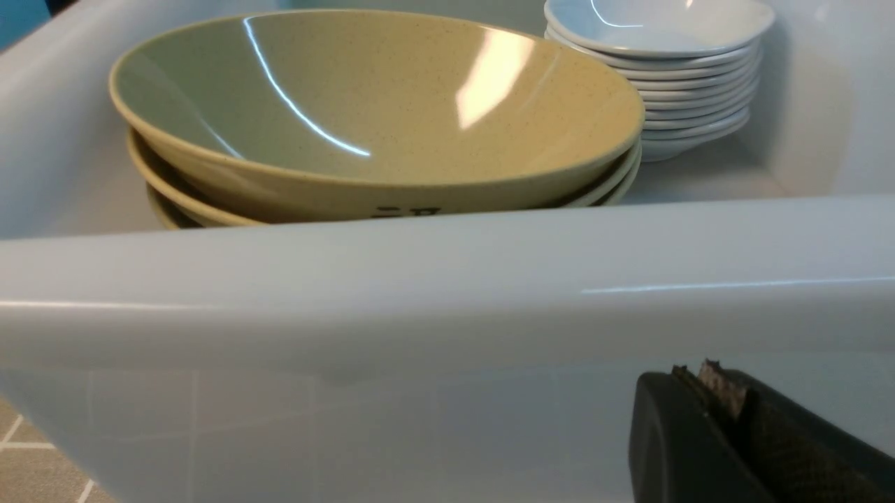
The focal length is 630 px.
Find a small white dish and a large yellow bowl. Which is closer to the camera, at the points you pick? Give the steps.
Small white dish: pixel (632, 28), depth ≈ 41.9 cm
Large yellow bowl: pixel (327, 114), depth ≈ 33.8 cm
Compare the depths: 33.8 < 41.9
Closer to the camera: large yellow bowl
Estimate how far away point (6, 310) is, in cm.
12.2
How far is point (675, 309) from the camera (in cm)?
11.8
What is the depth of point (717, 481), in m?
0.084
